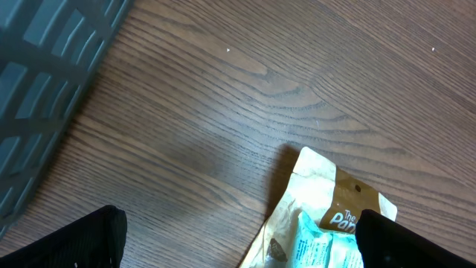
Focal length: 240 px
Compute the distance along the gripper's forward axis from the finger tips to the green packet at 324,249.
Around 6.5cm forward.
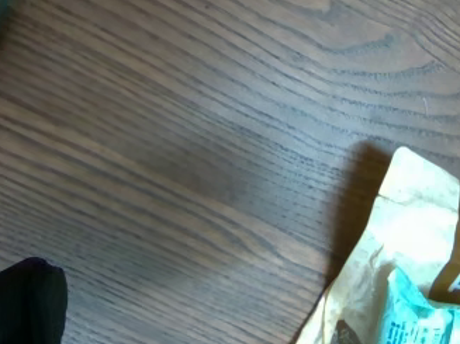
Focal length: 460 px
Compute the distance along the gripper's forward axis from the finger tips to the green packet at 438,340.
Around 6.5cm forward.
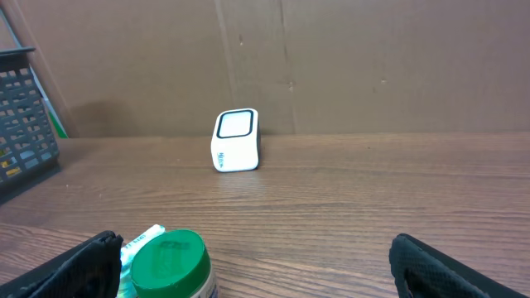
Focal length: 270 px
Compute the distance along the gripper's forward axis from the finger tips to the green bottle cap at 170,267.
Around 9.1cm forward.
